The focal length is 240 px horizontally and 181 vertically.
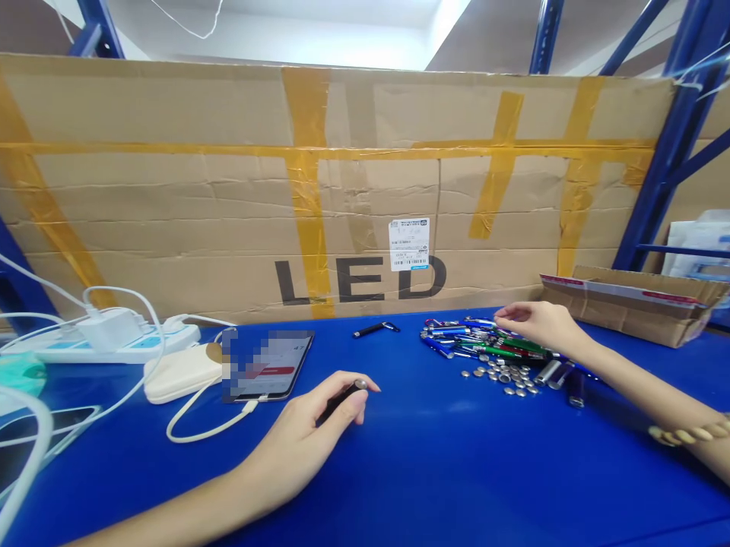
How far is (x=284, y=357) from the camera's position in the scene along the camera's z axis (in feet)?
1.130

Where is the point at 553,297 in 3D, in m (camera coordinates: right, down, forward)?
(0.382, 0.065, 0.476)

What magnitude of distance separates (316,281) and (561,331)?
0.385m

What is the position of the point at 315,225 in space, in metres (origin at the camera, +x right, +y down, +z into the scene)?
(-0.087, -0.112, 0.422)

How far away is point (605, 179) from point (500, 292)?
343mm

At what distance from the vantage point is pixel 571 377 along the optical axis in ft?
0.929

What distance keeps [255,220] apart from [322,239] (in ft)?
0.379

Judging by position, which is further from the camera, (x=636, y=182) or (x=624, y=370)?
(x=636, y=182)

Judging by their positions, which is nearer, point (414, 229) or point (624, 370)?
point (624, 370)

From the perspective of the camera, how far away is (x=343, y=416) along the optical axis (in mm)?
188

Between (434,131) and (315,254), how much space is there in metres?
0.342

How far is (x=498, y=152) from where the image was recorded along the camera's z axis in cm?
40.3

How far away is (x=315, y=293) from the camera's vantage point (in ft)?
1.572

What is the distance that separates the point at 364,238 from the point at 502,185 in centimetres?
27.2

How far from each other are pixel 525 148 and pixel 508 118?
7.1 cm

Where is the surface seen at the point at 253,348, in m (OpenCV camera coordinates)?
(-0.172, 0.153, 0.372)

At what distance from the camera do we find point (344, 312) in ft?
1.644

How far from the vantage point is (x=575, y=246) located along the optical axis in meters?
0.508

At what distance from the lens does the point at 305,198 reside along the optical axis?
0.399m

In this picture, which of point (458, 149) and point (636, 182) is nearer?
point (458, 149)

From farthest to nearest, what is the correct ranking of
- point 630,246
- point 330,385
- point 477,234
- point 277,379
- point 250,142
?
1. point 630,246
2. point 477,234
3. point 250,142
4. point 277,379
5. point 330,385

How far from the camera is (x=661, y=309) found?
1.124ft

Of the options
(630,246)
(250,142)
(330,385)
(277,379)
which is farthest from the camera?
(630,246)
